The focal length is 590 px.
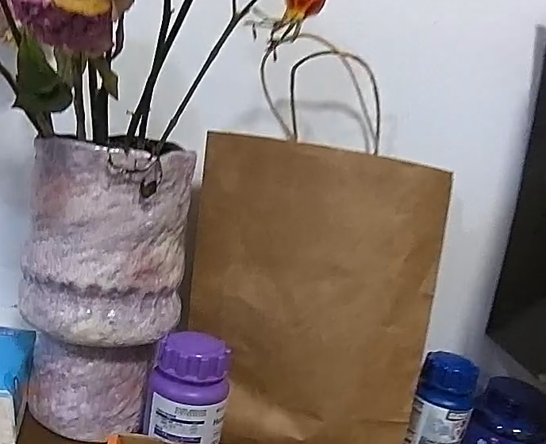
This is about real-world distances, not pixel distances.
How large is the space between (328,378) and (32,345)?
0.845 feet

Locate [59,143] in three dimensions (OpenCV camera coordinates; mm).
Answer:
(-147, -59, 395)

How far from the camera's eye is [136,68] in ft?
1.650

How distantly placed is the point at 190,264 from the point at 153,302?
0.076 m

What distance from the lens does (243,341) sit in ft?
1.575

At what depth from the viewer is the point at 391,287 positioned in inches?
18.38

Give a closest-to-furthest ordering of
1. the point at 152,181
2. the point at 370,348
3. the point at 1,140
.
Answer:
1. the point at 152,181
2. the point at 370,348
3. the point at 1,140

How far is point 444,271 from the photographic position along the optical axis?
54.6 centimetres

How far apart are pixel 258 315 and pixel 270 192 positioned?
0.326 ft

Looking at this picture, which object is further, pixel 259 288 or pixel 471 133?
pixel 471 133

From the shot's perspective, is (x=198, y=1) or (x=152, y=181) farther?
(x=198, y=1)

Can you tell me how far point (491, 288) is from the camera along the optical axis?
550 mm

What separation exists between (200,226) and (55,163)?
0.444ft

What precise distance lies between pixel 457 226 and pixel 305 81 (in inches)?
7.56

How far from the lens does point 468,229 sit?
1.770ft

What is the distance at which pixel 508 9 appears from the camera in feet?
1.650

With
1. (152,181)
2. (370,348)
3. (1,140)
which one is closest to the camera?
(152,181)

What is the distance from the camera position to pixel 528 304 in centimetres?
47.8

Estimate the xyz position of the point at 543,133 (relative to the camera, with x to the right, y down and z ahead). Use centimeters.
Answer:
(24.3, -8.8, 49.4)

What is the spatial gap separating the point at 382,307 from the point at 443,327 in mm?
123

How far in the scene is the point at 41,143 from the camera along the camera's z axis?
40.5 cm

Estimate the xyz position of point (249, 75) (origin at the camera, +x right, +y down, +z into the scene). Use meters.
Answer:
(-0.019, -0.129, 0.510)
